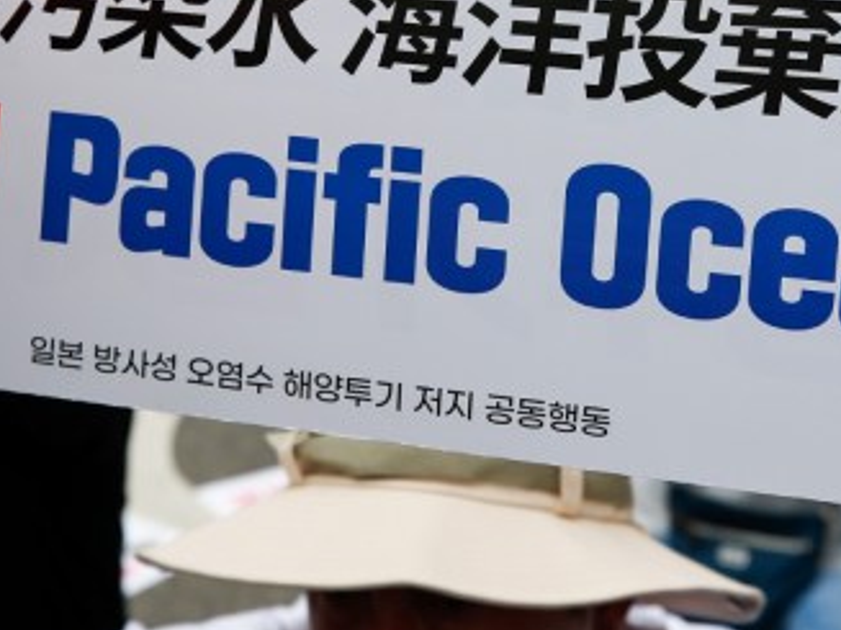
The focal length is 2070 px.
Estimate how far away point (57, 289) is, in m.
0.991
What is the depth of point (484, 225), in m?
0.958
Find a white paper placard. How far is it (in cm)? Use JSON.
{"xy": [451, 158], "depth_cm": 96.2}
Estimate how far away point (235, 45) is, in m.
0.983
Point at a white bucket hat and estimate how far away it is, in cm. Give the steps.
Pixel: (451, 533)
Opposite edges: (142, 554), (759, 595)
Span in the image = sqrt((759 - 142)^2 + (595 - 554)^2) = 618 px
Physical span: about 34.4 cm
Distance from the camera = focal length * physical span / span in the image = 2070 * 34.4 / 618 = 115.2 cm
